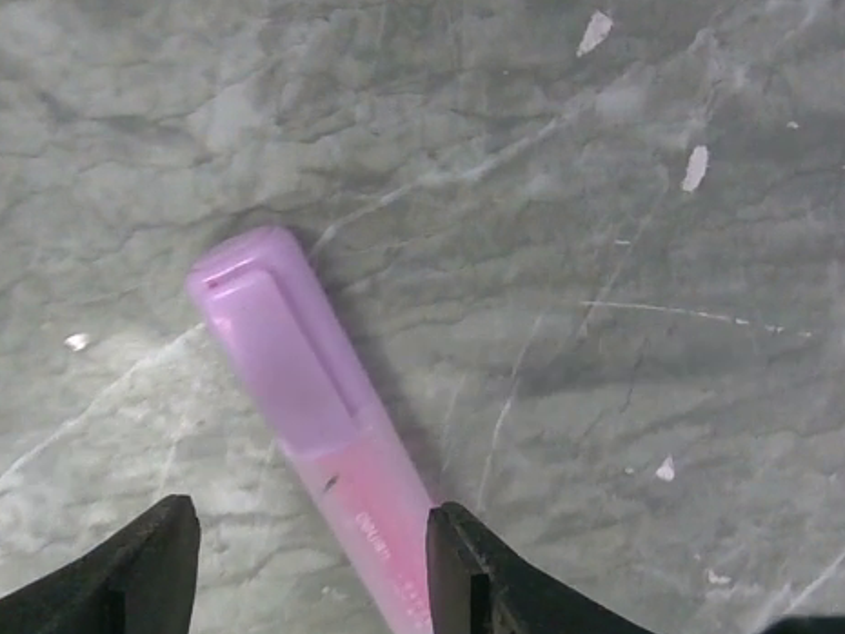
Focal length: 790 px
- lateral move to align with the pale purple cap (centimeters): left by 1.0
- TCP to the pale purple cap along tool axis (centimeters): 2.7
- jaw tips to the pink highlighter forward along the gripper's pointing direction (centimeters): 1.6
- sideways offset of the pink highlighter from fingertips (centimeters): right by 0.9
